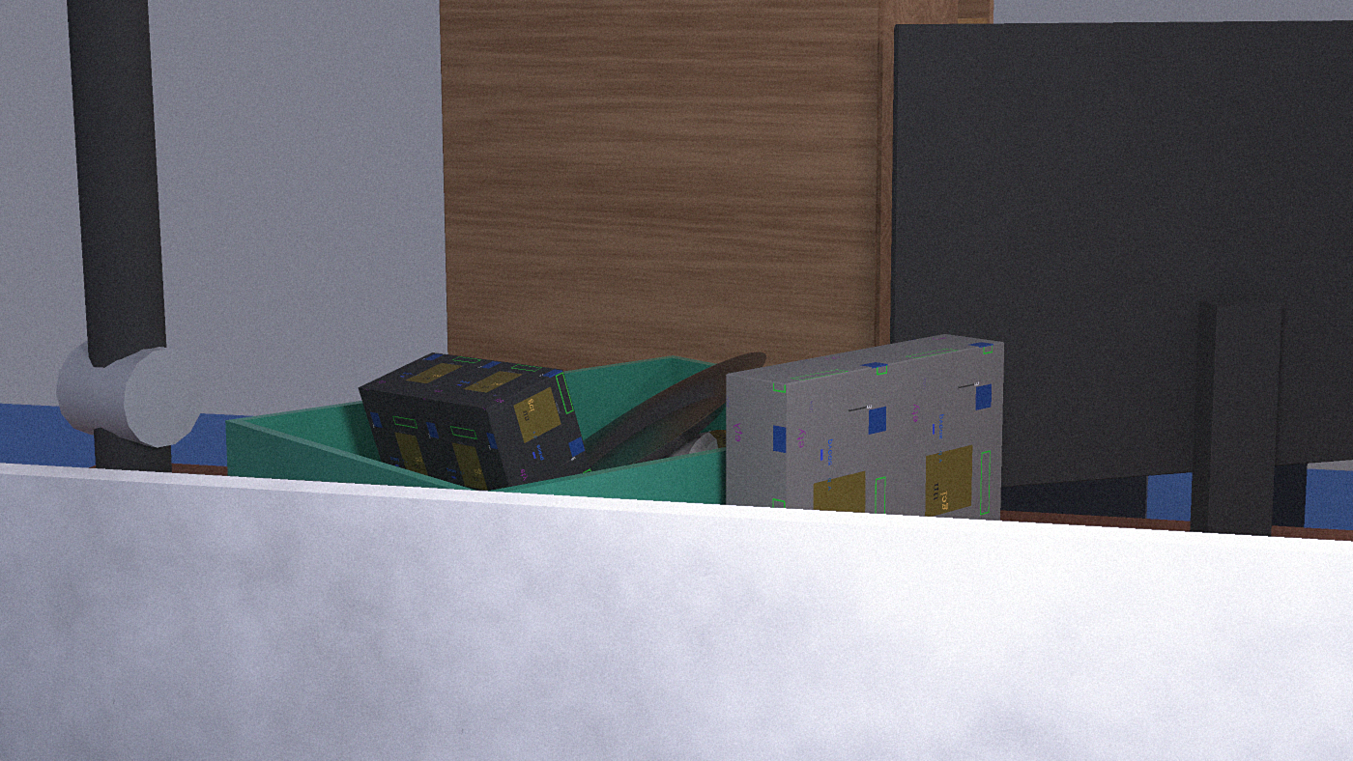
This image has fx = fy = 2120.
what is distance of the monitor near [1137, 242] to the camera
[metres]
1.56
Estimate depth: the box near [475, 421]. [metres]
1.34
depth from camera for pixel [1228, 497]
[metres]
1.59
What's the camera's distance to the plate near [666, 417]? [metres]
1.55
